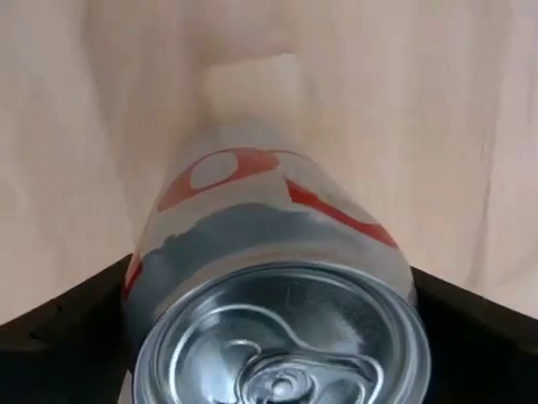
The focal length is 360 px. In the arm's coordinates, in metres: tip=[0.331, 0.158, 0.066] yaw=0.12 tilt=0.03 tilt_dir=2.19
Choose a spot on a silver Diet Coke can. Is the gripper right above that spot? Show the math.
Silver Diet Coke can: at (271, 318)
Spot straight below the gripper: (261, 265)
Error right in the image ≈ -0.001 m
Error up in the image ≈ 0.011 m (measured parallel to the ground, though from here the point appears below the landing spot)
Image right, in the arm's axes = (cos(yaw), sin(yaw)) = (cos(0.12), sin(0.12)) = (0.993, 0.120)
Image up, in the arm's axes = (-sin(yaw), cos(yaw)) = (-0.120, 0.993)
Move = error right × image right + error up × image up = -0.001 × (0.993, 0.120) + 0.011 × (-0.120, 0.993) = (-0.002, 0.011) m
Target = tip + move = (0.331, 0.158) + (-0.002, 0.011) = (0.329, 0.169) m
Length of the move = √((-0.002)² + 0.011²) = 0.011 m
Lined up (within 0.02 m)? 0.011 < 0.02, so yes
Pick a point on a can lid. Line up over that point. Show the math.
Can lid: at (297, 332)
Spot straight below the gripper: (261, 265)
Error right in the image ≈ 0.004 m
Error up in the image ≈ 0.008 m (measured parallel to the ground, though from here the point appears below the landing spot)
Image right, in the arm's axes = (cos(yaw), sin(yaw)) = (cos(0.12), sin(0.12)) = (0.993, 0.120)
Image up, in the arm's axes = (-sin(yaw), cos(yaw)) = (-0.120, 0.993)
Move = error right × image right + error up × image up = 0.004 × (0.993, 0.120) + 0.008 × (-0.120, 0.993) = (0.003, 0.008) m
Target = tip + move = (0.331, 0.158) + (0.003, 0.008) = (0.334, 0.166) m
Length of the move = √(0.003² + 0.008²) = 0.009 m
Lined up before the move (within 0.02 m)? 0.009 < 0.02, so yes
